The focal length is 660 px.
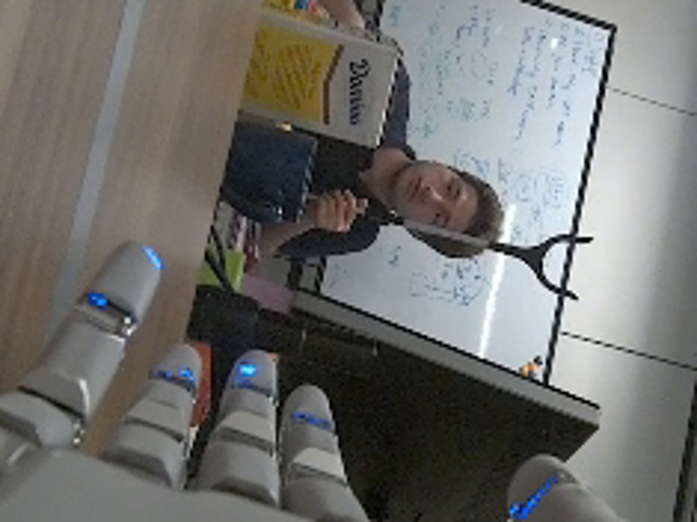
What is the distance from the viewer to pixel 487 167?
7.089 ft

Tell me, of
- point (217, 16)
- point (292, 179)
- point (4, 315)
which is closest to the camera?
point (4, 315)

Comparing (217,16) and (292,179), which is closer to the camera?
(217,16)

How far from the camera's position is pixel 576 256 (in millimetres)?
2421

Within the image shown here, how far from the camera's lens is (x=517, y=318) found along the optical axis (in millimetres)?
2134

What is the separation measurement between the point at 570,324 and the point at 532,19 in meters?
0.981

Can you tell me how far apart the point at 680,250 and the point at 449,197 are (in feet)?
4.519

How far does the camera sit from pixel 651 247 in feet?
8.002

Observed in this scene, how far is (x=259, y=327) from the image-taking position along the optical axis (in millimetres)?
574

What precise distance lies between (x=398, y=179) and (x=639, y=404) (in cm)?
140.6

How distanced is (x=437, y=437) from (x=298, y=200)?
32.5 cm

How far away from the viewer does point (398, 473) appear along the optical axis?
2.776 ft

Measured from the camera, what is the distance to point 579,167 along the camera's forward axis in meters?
2.186

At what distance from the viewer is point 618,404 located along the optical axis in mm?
2345

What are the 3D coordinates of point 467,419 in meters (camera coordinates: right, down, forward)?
(0.141, 0.175, 0.754)

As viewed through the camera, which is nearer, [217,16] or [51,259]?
[51,259]

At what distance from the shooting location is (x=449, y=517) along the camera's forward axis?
87.7 centimetres

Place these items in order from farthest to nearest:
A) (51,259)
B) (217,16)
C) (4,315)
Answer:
(217,16)
(51,259)
(4,315)

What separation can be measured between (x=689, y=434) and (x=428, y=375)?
6.659 ft

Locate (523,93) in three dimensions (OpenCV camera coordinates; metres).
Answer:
(0.579, -0.497, 2.202)

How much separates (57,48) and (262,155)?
439 mm

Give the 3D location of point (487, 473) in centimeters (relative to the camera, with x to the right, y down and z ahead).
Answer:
(17.7, 24.9, 79.9)

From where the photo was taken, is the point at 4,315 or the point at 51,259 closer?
the point at 4,315
